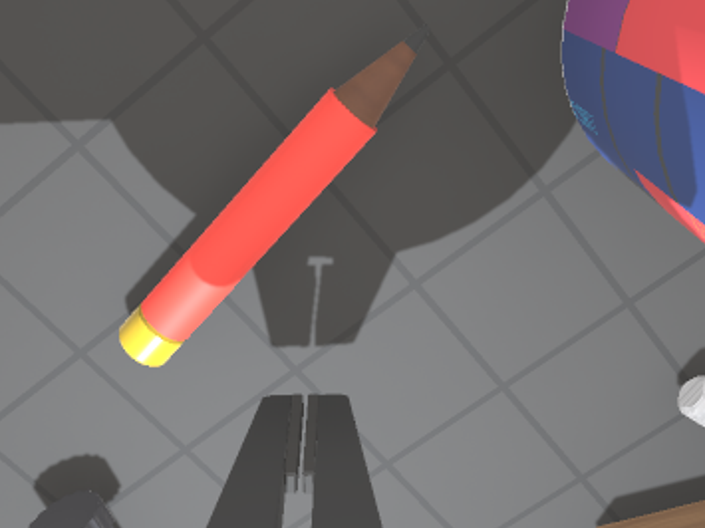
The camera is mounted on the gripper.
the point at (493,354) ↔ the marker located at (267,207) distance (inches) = 2.5
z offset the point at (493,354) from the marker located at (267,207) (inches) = 1.1
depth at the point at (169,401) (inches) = 7.2
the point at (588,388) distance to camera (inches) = 7.3
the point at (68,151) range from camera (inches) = 6.2
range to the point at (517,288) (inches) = 6.8
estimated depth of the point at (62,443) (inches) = 7.3
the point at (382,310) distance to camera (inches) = 6.9
